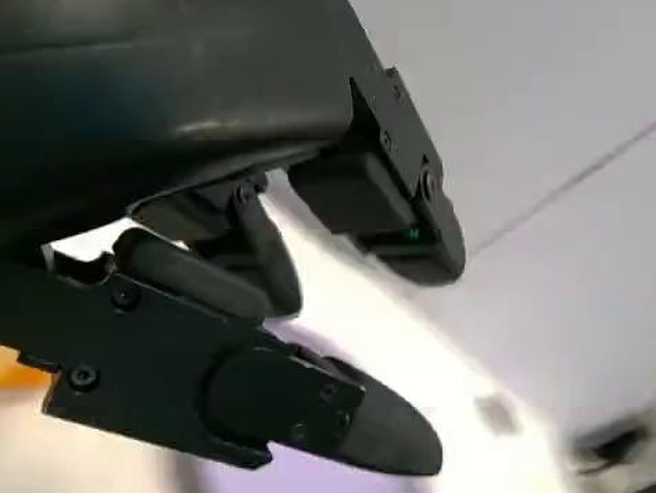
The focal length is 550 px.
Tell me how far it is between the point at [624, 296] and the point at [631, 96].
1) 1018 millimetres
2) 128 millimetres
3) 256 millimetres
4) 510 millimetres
3
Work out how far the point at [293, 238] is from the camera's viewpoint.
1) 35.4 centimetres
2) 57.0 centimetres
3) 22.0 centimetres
2
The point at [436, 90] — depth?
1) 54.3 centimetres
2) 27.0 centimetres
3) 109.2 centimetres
1
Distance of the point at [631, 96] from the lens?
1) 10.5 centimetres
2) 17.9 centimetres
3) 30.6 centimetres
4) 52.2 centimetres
4
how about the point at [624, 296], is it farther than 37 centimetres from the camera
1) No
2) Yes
2
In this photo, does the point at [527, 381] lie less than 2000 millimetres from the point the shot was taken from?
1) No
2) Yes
2
